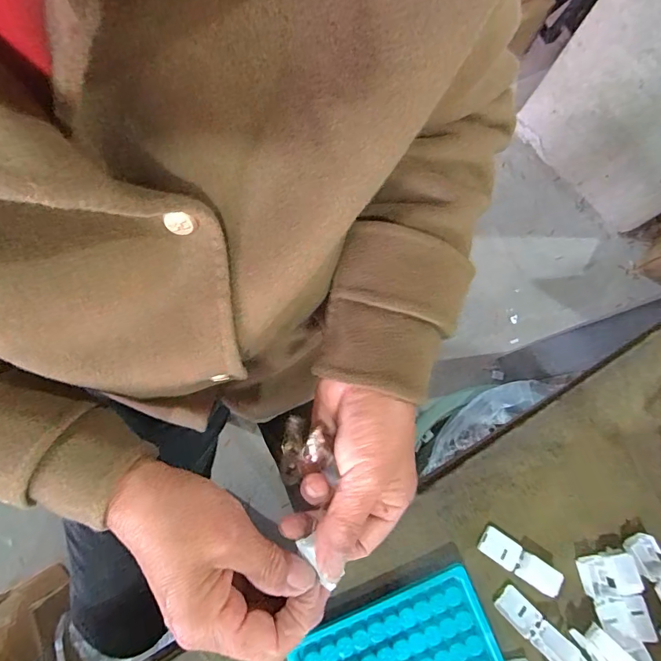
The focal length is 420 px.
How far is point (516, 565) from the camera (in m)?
0.288
